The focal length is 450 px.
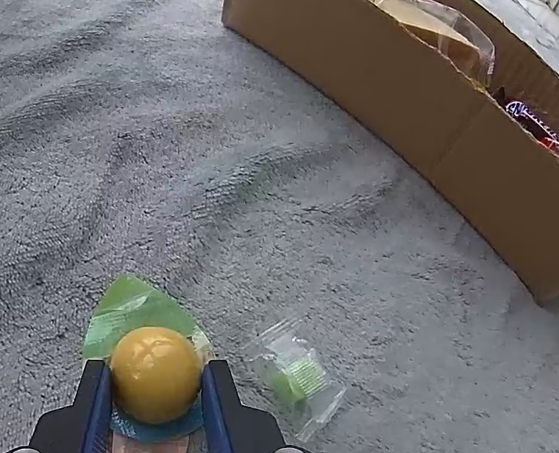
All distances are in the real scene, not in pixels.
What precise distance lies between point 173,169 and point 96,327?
73 millimetres

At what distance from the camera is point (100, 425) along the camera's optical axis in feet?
0.286

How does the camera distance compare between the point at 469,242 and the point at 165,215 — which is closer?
the point at 165,215

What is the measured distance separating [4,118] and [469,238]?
0.223m

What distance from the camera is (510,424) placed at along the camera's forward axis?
0.548 ft

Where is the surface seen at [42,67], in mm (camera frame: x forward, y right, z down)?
(181, -106, -78)

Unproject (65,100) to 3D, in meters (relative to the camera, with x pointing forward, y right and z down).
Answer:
(0.169, -0.087, -0.055)

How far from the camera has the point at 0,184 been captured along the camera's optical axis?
14.0 cm

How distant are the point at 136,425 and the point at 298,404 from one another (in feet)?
0.164

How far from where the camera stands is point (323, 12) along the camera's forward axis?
0.207 m

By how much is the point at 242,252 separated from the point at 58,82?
111mm

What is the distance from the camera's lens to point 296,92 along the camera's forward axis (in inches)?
9.16

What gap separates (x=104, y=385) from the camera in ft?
0.323

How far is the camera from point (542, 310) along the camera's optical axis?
0.217 m

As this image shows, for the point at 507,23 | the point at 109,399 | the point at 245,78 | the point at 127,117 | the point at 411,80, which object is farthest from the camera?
the point at 507,23

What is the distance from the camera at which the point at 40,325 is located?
0.118 metres

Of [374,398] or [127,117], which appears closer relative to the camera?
[374,398]

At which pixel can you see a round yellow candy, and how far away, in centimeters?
[155, 372], 10.6 centimeters
